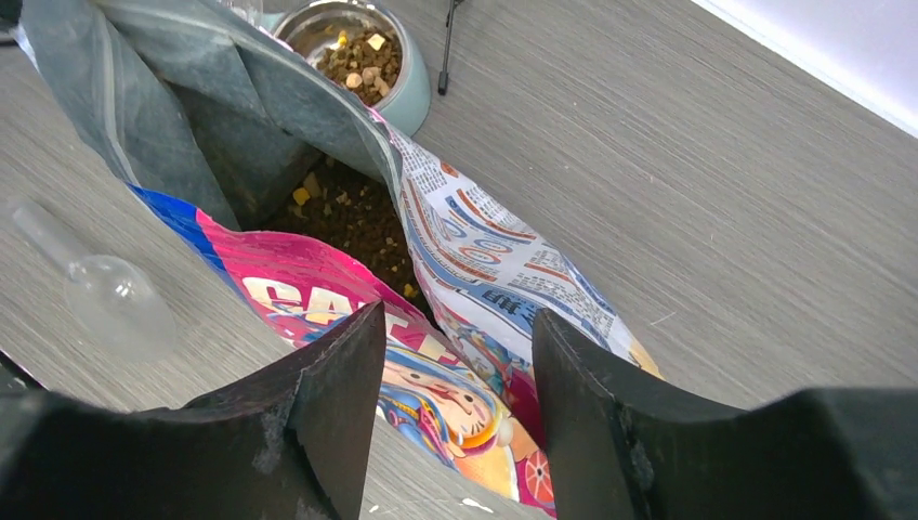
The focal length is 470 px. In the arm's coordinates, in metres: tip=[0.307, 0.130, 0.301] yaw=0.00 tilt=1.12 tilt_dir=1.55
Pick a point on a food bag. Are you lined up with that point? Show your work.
Food bag: pixel (122, 64)
Going straight down, the gripper lands at: (450, 353)
Error right in the picture ≈ -0.120 m
Error up in the picture ≈ 0.091 m
Picture right, in the arm's axes = (cos(yaw), sin(yaw)) = (cos(0.00), sin(0.00)) = (1.000, 0.000)
Picture up, in the arm's axes = (-sin(yaw), cos(yaw)) = (0.000, 1.000)
Move = error right * picture right + error up * picture up = -0.120 * (1.000, 0.000) + 0.091 * (0.000, 1.000) = (-0.120, 0.091) m
Target = tip + move = (0.307, 0.130) + (-0.120, 0.091) = (0.187, 0.221) m
Distance to move = sqrt((-0.120)^2 + 0.091^2) = 0.151 m
Lined up (within 0.02 m)? 0.151 >= 0.02, so no
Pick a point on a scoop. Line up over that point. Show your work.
Scoop: pixel (116, 303)
Going straight down, the gripper lands at: (450, 353)
Error right in the picture ≈ -0.309 m
Error up in the picture ≈ 0.044 m
Picture right, in the arm's axes = (cos(yaw), sin(yaw)) = (cos(0.00), sin(0.00)) = (1.000, 0.000)
Picture up, in the arm's axes = (-sin(yaw), cos(yaw)) = (0.000, 1.000)
Move = error right * picture right + error up * picture up = -0.309 * (1.000, 0.000) + 0.044 * (0.000, 1.000) = (-0.309, 0.044) m
Target = tip + move = (0.307, 0.130) + (-0.309, 0.044) = (-0.002, 0.174) m
Distance to move = sqrt((-0.309)^2 + 0.044^2) = 0.312 m
Already lined up (within 0.02 m)? 0.312 >= 0.02, so no
